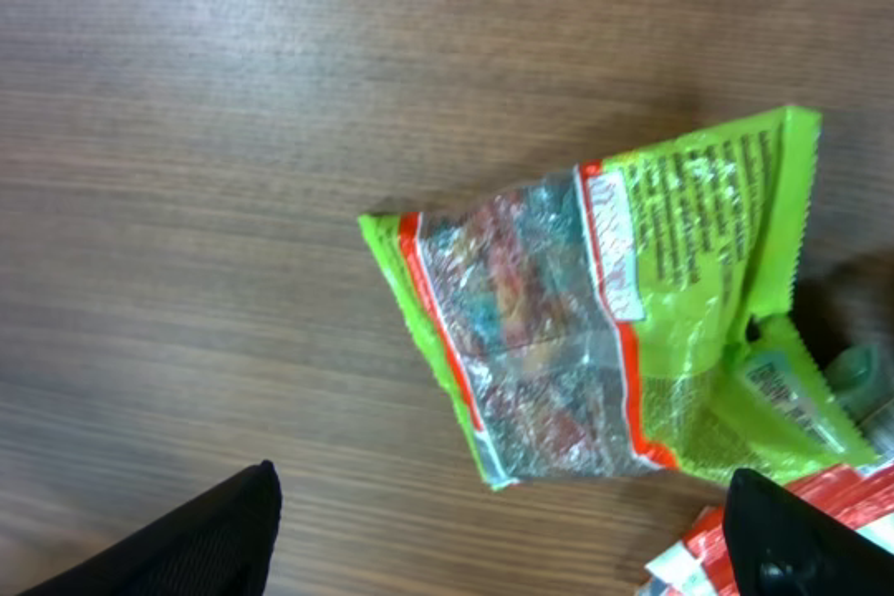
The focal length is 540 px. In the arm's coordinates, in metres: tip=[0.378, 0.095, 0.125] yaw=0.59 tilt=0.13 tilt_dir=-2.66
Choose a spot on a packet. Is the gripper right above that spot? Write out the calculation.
Packet: at (585, 290)
Where the gripper would land: (543, 275)
Offset right in the image ≈ 0.016 m
Offset up in the image ≈ -0.002 m
Image right, in the arm's axes = (cos(yaw), sin(yaw)) = (cos(0.59), sin(0.59)) = (0.831, 0.556)
Image up, in the arm's axes = (-sin(yaw), cos(yaw)) = (-0.556, 0.831)
Move = offset right × image right + offset up × image up = 0.016 × (0.831, 0.556) + (-0.002) × (-0.556, 0.831) = (0.014, 0.007) m
Target = tip + move = (0.378, 0.095) + (0.014, 0.007) = (0.392, 0.102) m
Distance to move = √(0.014² + 0.007²) = 0.016 m
Lined up (within 0.02 m)? 0.016 < 0.02, so yes
